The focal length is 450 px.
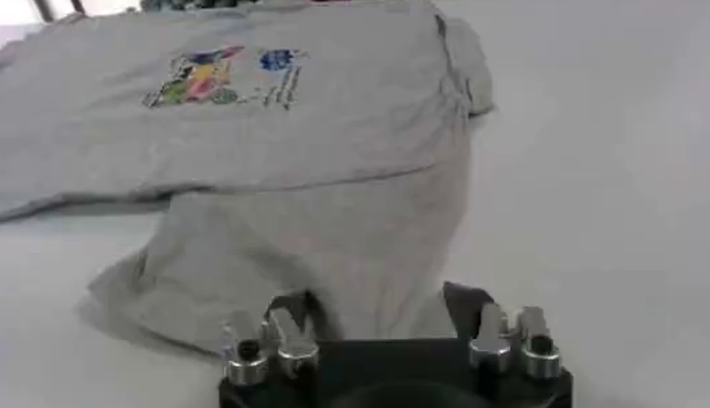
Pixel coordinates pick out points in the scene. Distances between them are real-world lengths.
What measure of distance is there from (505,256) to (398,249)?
6.1cm

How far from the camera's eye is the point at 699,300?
0.718 ft

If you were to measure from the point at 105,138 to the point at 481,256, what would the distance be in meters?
0.325

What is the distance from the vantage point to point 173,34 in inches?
22.79

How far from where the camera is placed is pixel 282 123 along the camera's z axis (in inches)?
15.07

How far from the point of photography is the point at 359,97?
0.406 meters

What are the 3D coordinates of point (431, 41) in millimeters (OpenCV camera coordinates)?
(85, -180, 492)

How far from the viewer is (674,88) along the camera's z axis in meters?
0.382

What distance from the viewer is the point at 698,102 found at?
1.186 feet

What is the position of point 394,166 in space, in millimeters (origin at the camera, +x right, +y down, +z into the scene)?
(29, -27, 322)

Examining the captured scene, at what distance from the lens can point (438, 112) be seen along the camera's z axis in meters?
0.374

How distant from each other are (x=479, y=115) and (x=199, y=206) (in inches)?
9.16

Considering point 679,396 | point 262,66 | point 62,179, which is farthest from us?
point 262,66

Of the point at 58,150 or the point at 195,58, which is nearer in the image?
the point at 58,150

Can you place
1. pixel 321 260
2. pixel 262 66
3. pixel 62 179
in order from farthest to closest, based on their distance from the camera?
pixel 262 66 → pixel 62 179 → pixel 321 260

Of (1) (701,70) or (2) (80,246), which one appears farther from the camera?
(1) (701,70)

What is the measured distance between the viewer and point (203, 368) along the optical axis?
21.7 cm

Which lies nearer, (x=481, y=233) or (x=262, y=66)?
(x=481, y=233)

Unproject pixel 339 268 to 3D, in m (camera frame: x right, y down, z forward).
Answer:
(-0.008, 0.036, 0.249)

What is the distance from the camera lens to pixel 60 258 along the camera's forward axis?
0.936 feet

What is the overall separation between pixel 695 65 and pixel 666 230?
25.3 centimetres

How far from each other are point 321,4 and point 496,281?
51.0cm

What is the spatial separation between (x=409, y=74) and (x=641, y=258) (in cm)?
26.7
